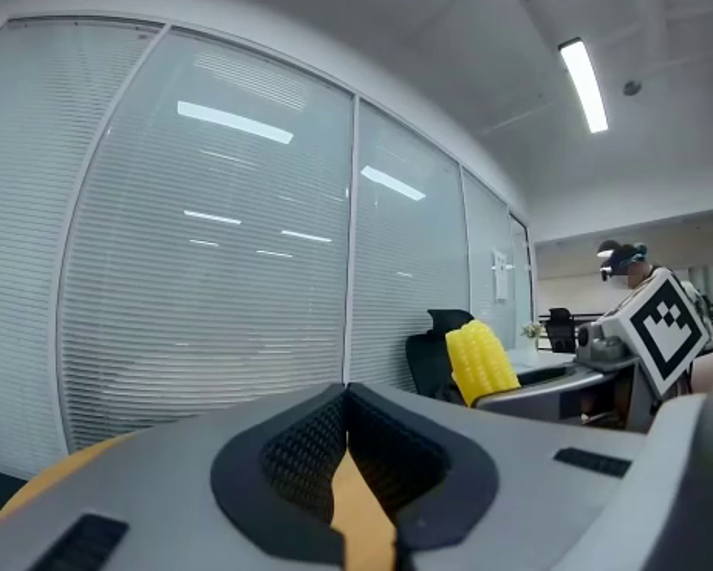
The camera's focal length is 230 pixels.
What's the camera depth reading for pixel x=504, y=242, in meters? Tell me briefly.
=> The depth is 2.222 meters.
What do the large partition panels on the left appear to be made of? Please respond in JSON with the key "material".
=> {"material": "glass"}
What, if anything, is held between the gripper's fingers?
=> Nothing appears to be held.
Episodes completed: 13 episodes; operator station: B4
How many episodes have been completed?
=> A total of 13 episodes have been completed.
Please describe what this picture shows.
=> The picture shows a wide-angle view from a gripper in an office with glass partitions and blinds, with a yellow object, a black chair and a person wearing a headset to the right.
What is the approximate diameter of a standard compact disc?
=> A standard compact disc is approximately 12 centimetres in diameter.
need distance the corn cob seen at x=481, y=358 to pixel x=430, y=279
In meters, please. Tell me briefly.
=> It comes to 1.258 meters.
